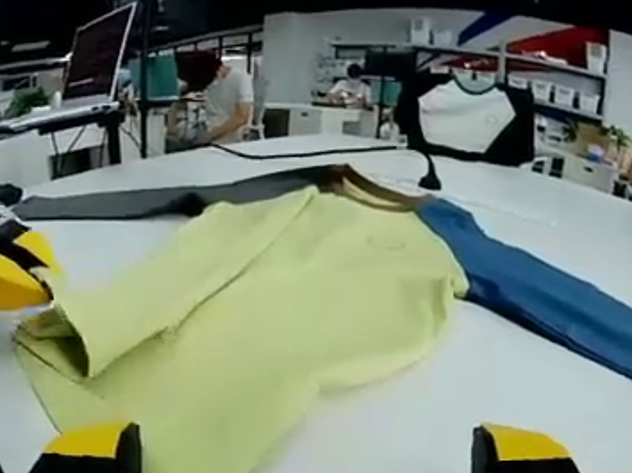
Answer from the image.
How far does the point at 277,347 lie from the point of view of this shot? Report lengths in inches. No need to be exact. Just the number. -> 7
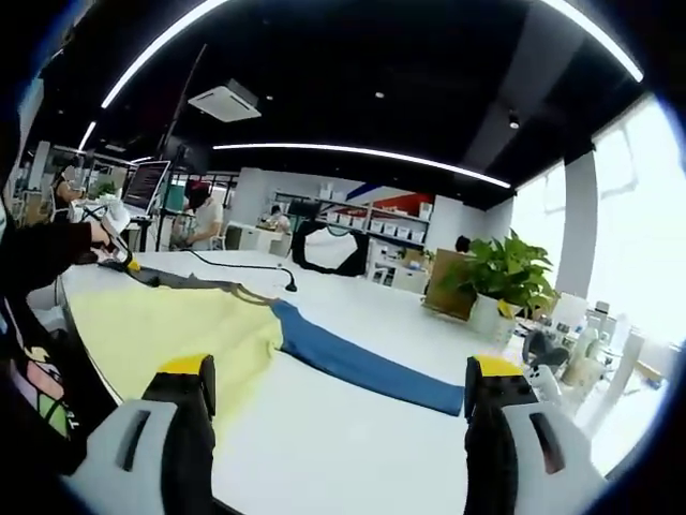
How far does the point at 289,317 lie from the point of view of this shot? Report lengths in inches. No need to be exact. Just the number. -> 19
